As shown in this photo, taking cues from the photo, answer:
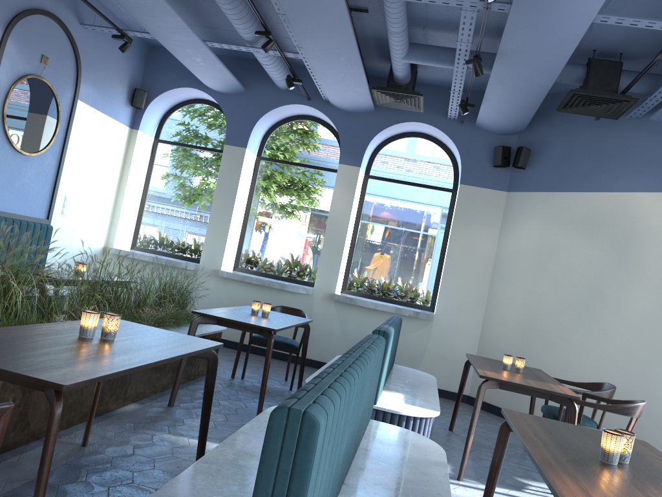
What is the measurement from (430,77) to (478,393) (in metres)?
4.45

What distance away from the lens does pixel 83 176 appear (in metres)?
7.23

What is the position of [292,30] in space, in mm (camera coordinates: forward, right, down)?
(5560, -373, -2116)

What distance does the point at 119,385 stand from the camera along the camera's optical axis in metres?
4.04

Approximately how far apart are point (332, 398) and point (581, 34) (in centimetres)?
405

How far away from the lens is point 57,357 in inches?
84.1

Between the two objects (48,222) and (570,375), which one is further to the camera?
(48,222)

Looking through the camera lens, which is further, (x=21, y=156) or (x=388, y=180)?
(x=388, y=180)

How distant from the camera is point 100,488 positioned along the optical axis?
9.24 feet

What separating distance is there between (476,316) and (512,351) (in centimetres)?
66

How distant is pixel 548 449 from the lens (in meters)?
2.25

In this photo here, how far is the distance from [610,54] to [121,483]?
5618 millimetres

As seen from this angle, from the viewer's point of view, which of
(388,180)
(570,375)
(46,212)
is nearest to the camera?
(570,375)

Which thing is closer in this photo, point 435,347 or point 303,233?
point 435,347

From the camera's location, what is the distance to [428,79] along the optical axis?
7306 mm

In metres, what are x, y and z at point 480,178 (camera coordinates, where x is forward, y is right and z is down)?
(7.26, 1.90, -0.88)

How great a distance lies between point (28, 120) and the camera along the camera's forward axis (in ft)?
20.0

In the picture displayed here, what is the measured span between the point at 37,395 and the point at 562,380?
14.1 feet

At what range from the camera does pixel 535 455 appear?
83.3 inches

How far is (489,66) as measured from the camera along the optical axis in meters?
5.80

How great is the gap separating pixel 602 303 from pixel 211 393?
4447 millimetres

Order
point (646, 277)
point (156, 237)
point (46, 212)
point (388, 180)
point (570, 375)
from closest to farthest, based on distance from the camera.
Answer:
point (646, 277)
point (570, 375)
point (46, 212)
point (388, 180)
point (156, 237)

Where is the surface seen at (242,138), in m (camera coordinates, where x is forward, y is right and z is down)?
(7.82, -1.20, -1.49)
